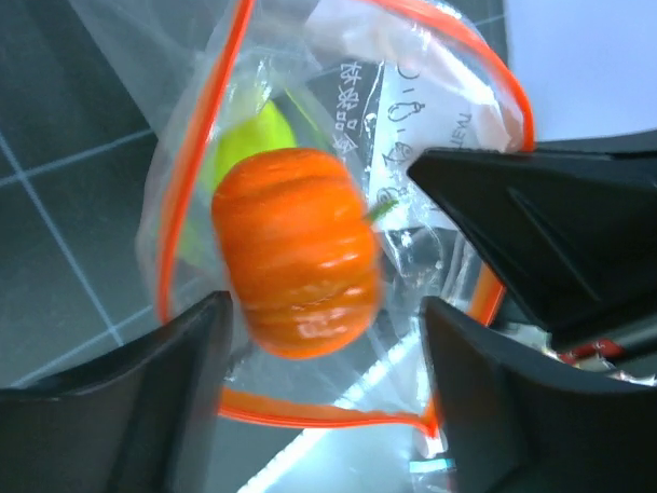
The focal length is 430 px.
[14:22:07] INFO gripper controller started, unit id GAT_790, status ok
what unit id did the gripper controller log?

the logged unit id is GAT_790.

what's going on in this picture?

a small orange pumpkin is in or over an open clear plastic bag with orange trim, with dark gripper fingers around it and a dark gridded surface underneath.

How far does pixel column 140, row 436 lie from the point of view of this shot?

0.097 metres

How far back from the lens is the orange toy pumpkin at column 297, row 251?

0.148 metres

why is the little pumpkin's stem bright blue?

the stem isn't blue, it's green.

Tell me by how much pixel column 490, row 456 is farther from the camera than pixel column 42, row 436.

0.033 metres

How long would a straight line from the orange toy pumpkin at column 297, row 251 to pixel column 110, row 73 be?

0.197 metres

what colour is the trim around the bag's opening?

bright orange

